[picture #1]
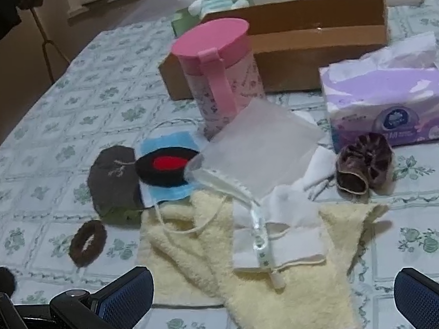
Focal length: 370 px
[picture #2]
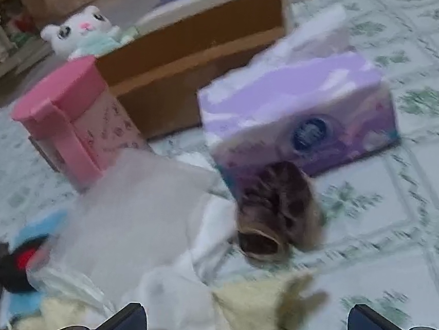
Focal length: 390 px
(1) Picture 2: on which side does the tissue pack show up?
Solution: right
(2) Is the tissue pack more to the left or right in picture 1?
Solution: right
